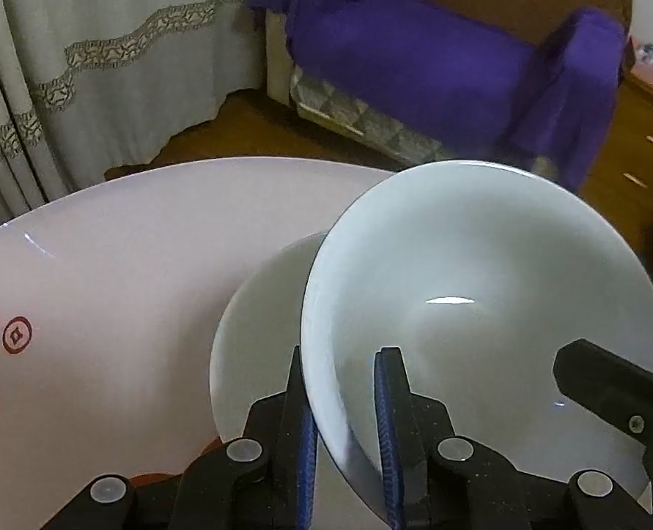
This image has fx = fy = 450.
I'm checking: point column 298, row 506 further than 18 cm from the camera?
nope

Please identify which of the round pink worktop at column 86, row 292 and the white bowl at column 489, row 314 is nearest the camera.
The white bowl is closer to the camera.

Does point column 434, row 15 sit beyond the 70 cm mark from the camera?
yep

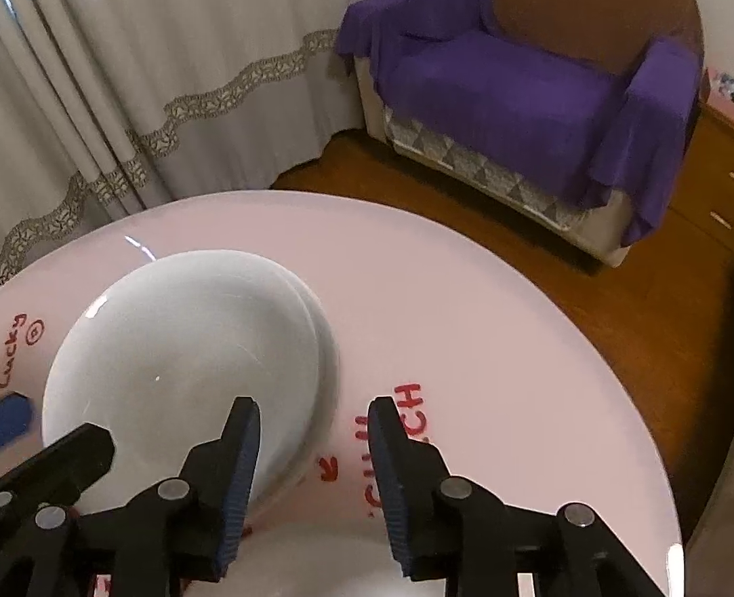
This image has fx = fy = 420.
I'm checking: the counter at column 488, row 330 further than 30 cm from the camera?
nope

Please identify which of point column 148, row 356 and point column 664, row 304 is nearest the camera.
Point column 148, row 356 is closer to the camera.

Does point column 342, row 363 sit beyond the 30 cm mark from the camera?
nope

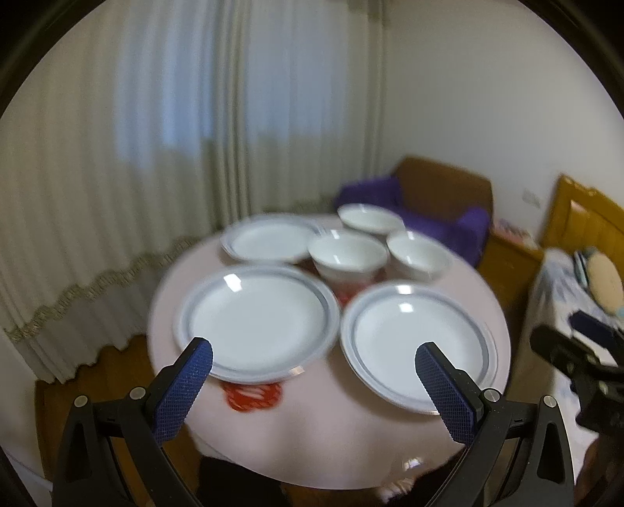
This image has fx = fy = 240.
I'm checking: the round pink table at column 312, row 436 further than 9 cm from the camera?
yep

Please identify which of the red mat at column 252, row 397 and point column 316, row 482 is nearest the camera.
Point column 316, row 482 is closer to the camera.

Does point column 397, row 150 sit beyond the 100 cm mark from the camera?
yep

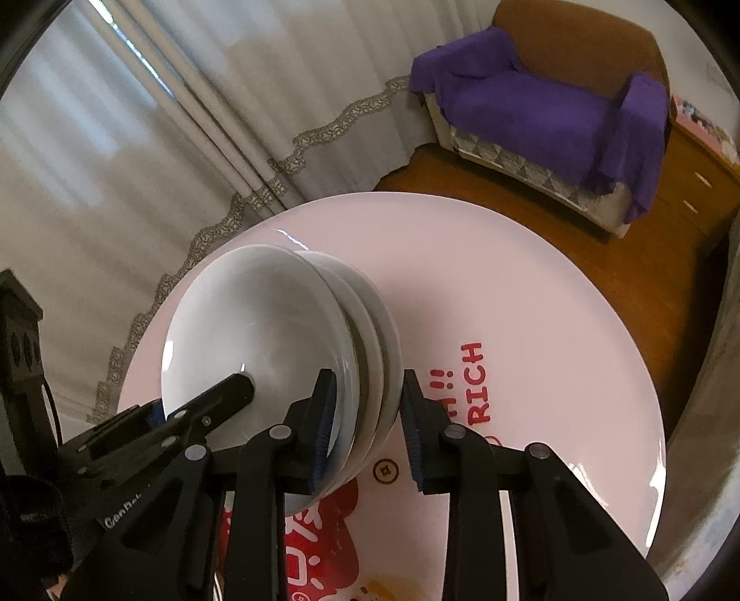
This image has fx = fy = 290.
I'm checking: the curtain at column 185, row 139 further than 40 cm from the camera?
yep

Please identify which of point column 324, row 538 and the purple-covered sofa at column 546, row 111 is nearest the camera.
Point column 324, row 538 is closer to the camera.

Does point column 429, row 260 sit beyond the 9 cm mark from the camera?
yep

